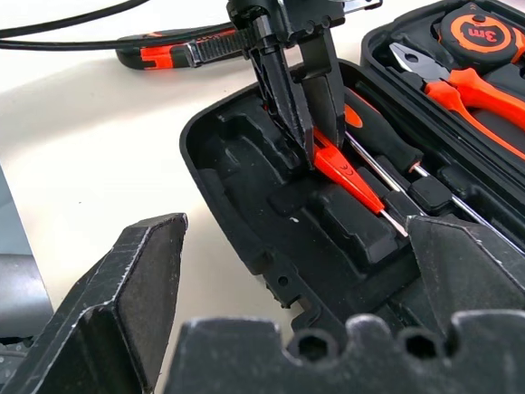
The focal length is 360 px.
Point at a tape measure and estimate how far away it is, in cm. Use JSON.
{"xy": [482, 43], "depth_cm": 26.2}
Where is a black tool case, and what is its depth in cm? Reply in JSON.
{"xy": [325, 254], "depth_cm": 19.3}
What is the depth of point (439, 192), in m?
0.199
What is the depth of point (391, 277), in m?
0.184
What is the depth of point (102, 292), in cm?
6.0
